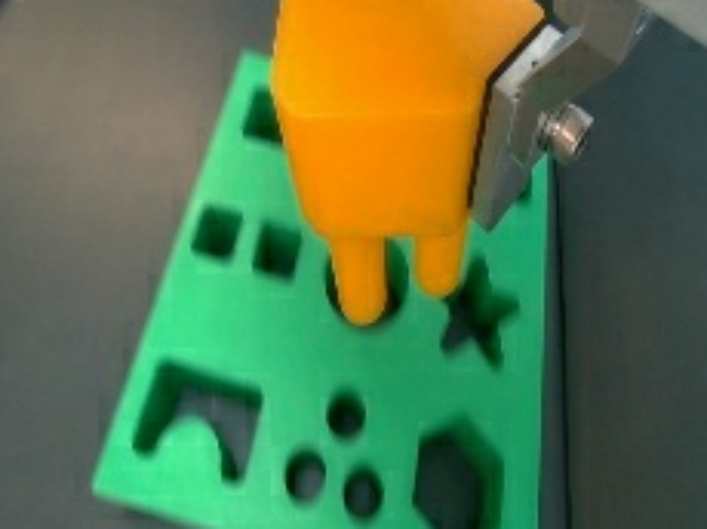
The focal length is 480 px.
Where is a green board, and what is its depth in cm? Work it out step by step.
Location: (404, 453)
Endpoints: (168, 272), (539, 402)
Span in pixels = √((539 - 168)² + (402 - 272)²) = 393 px
True span ≈ 22.7 cm
Distance from the camera = focal length × true span / span in pixels = 480 × 22.7 / 393 = 27.7 cm
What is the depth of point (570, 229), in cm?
36.9
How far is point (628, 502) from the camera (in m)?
0.277
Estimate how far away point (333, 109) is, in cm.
11.0
